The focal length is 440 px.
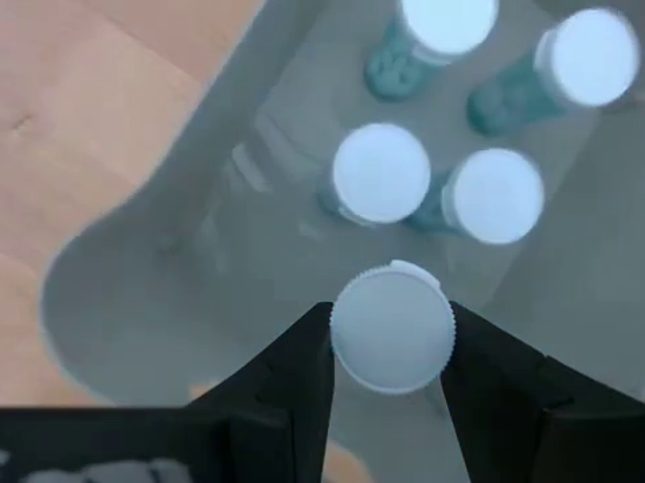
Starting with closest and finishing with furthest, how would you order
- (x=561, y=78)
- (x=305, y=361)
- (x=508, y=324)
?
(x=305, y=361) → (x=561, y=78) → (x=508, y=324)

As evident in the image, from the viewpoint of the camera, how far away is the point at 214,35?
16.7cm

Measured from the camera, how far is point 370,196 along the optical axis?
4.46 inches

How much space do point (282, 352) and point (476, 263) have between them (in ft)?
0.416

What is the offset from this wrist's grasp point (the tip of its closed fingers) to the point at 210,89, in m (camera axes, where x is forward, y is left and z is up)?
(0.005, 0.044, 0.058)

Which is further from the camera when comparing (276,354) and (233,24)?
(233,24)

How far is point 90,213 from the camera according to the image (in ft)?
0.546

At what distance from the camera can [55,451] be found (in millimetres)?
37

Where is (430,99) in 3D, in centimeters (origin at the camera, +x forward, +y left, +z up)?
(17.6, -4.4, 5.8)

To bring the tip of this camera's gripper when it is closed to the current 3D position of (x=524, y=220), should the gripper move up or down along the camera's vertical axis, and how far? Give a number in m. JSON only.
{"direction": "up", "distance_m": 0.025}

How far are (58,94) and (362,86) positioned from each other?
11.4 cm

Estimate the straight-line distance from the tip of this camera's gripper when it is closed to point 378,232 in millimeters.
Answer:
73

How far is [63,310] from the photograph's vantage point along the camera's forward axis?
9.4 centimetres

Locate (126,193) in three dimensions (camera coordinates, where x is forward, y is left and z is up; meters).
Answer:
(0.167, 0.074, 0.018)

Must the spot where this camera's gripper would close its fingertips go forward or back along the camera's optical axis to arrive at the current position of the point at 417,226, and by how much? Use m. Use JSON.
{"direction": "forward", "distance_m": 0.061}

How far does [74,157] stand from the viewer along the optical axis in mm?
165

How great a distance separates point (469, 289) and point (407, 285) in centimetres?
10.4

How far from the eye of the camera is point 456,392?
0.287 ft

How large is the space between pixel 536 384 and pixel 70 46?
0.604ft

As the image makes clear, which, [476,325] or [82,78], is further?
[82,78]

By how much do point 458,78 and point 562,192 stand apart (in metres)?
0.065

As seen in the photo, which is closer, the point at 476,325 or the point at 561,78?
the point at 476,325

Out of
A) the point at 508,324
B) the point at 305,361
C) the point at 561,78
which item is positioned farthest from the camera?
the point at 508,324

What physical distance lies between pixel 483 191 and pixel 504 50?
0.097 m

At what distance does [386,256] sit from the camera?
0.585 ft

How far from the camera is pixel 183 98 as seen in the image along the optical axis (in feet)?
0.549

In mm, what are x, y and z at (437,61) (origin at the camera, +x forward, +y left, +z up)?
(119, -32, 50)
